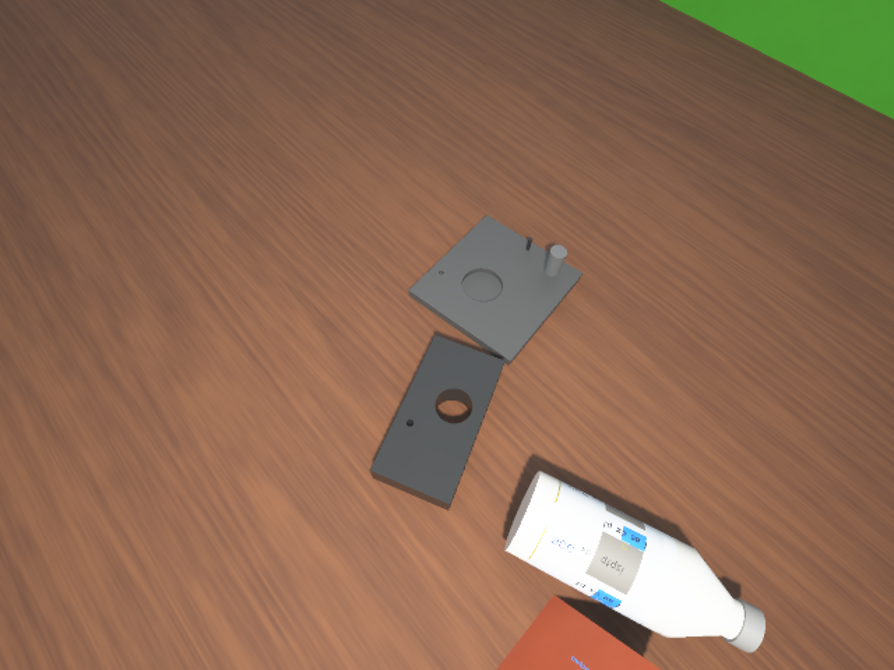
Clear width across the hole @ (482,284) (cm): 4 centimetres
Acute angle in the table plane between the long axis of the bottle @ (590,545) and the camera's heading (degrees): 67°
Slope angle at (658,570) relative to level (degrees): 2°
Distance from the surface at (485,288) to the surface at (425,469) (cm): 20 centimetres
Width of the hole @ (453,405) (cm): 3 centimetres
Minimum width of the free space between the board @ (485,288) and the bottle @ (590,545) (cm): 11 centimetres
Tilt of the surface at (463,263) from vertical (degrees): 90°
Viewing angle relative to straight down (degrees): 30°
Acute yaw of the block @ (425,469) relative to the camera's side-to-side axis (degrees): 68°
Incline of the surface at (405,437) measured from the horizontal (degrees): 0°
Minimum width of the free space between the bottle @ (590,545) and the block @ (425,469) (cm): 5 centimetres
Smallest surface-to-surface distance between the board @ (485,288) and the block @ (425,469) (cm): 1 centimetre
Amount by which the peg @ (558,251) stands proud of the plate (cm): 3 centimetres
